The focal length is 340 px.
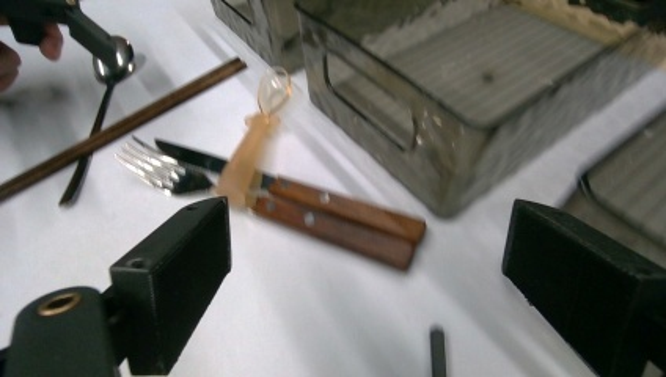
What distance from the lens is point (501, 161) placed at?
0.601ft

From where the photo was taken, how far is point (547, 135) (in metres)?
0.20

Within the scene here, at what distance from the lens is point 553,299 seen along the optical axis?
79mm

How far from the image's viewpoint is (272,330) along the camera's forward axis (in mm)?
173

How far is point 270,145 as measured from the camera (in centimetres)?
25.0

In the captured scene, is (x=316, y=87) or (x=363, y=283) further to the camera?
(x=316, y=87)

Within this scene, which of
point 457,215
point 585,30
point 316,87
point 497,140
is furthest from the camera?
point 585,30

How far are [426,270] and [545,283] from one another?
10.7 cm

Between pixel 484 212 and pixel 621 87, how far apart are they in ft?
0.47

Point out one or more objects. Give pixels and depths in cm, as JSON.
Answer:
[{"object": "wooden handles", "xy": [346, 220], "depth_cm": 19.7}]

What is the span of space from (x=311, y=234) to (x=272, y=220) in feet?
0.09

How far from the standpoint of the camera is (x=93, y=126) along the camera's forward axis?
27.5 cm

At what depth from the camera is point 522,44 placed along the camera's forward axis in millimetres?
301

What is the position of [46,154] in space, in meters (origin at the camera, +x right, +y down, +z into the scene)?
(-0.221, -0.026, 0.262)

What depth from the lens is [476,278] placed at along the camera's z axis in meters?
0.18

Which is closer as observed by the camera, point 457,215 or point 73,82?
point 457,215

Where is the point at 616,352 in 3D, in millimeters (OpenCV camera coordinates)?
(53, 31, 64)

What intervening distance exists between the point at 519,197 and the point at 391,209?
0.269 ft
